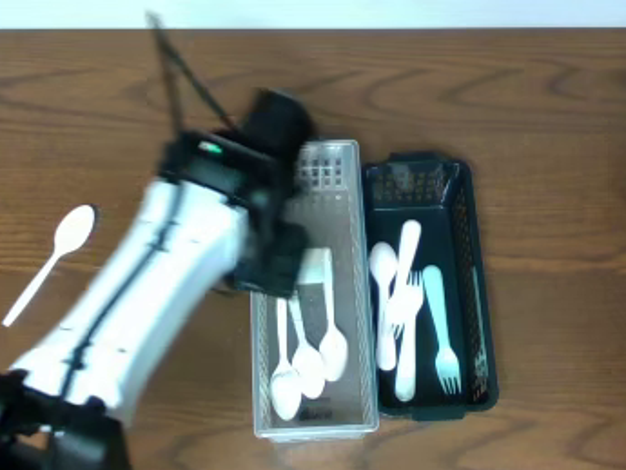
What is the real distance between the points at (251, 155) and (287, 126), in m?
0.091
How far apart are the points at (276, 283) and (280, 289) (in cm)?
0.6
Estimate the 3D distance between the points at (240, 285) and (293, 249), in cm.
5.8
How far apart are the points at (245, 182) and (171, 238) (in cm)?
7.1
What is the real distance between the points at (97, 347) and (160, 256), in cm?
7.5
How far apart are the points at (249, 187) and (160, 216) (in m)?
0.072
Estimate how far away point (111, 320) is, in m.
0.481
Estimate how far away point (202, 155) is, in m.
0.565
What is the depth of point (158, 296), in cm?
50.0
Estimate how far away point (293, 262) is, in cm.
74.2
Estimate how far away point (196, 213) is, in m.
0.535
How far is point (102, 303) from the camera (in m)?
0.487
